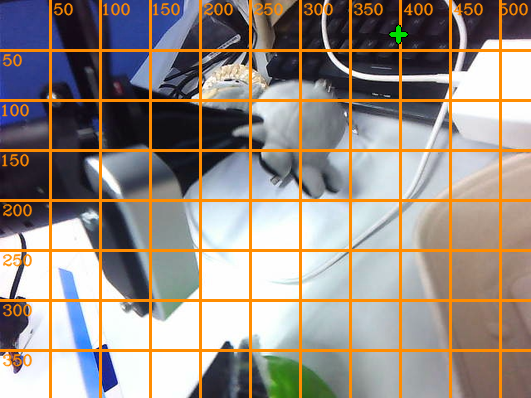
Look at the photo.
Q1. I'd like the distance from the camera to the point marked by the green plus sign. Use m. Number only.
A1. 0.267

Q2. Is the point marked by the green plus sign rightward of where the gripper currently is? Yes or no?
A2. yes

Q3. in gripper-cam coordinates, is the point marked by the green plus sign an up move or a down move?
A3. up

